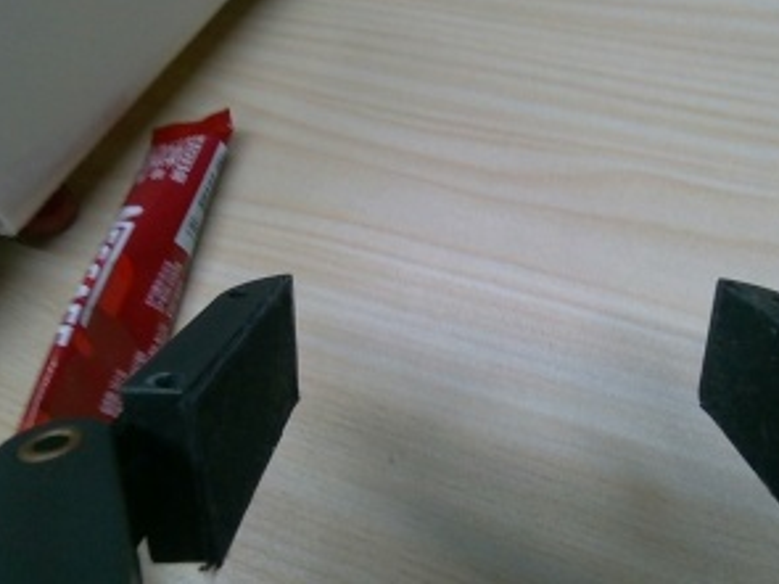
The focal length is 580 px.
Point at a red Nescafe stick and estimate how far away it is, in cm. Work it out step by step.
Position in the image: (114, 328)
Opposite edges: (96, 256), (179, 297)
Span in the image = sqrt((179 - 96)^2 + (297 - 256)^2) = 93 px
Physical span ≈ 2.0 cm
Depth = focal length * physical span / span in the image = 580 * 2.0 / 93 = 12.5 cm
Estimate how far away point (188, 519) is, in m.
0.066
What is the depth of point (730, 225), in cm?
14.6
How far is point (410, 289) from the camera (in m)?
0.138
